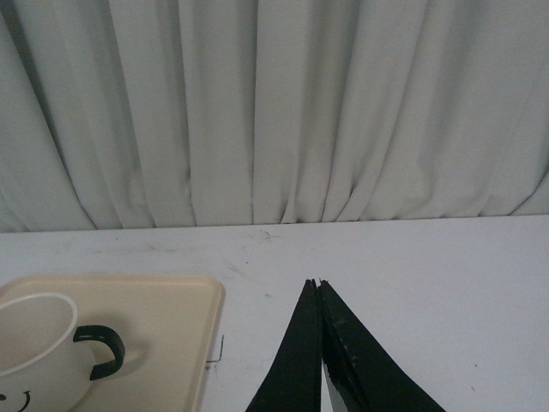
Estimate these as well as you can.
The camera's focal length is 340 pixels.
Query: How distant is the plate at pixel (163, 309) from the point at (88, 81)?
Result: 0.299 m
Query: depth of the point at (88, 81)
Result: 0.413 m
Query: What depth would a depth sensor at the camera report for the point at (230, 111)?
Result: 0.457 m
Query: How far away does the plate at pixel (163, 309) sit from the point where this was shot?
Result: 0.440 m
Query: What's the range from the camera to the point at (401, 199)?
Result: 0.583 m
